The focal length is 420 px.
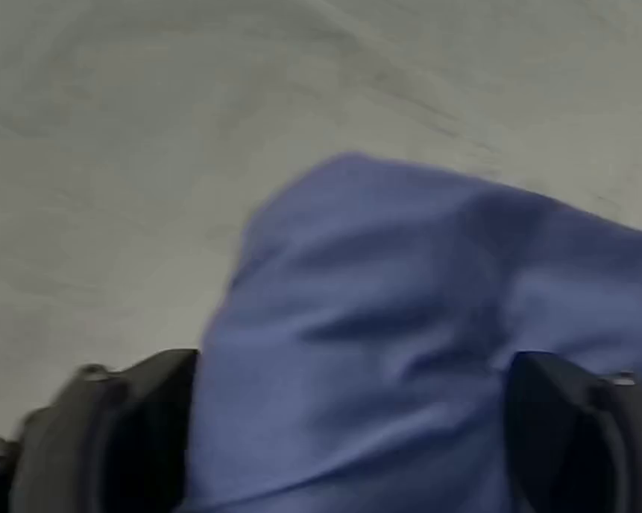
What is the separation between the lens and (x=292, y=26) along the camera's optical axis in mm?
155

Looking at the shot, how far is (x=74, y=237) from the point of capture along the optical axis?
0.124 m

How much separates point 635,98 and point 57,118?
289 millimetres

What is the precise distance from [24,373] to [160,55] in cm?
12.2

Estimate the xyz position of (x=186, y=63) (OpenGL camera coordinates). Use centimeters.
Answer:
(-5.2, 7.0, -14.4)

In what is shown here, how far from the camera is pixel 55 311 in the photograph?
0.118 metres

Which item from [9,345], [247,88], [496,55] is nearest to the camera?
[9,345]

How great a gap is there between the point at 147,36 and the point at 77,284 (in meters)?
0.097

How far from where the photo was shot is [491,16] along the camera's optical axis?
179 mm

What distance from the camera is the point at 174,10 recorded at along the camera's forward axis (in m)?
0.148

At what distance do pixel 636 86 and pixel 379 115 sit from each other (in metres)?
0.176

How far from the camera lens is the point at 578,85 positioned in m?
0.179

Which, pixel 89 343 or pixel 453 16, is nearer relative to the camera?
pixel 89 343

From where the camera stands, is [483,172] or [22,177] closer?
[22,177]

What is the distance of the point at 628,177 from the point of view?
172 millimetres

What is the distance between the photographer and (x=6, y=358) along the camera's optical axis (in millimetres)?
111

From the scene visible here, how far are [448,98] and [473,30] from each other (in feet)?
0.161

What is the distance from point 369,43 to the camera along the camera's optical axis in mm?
160

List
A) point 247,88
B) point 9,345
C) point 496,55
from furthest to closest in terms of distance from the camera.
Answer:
point 496,55, point 247,88, point 9,345

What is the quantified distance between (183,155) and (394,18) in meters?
0.111

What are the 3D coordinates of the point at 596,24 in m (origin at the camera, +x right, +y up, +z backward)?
(0.173, 0.138, -0.198)

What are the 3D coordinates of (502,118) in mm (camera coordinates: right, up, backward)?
(79, 58, -164)
